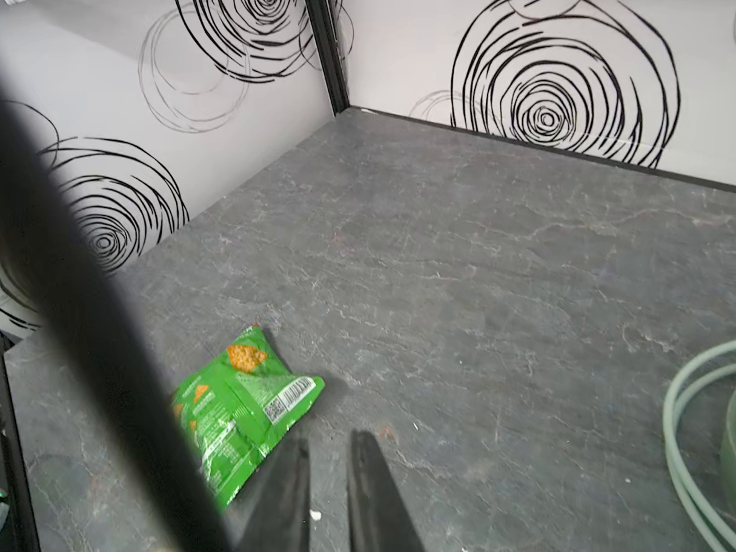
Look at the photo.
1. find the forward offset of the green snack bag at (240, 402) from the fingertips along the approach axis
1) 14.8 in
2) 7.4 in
2
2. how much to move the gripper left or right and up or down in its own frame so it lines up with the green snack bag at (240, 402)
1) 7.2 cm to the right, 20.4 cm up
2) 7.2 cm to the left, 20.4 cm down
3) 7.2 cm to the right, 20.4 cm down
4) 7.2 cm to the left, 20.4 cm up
2
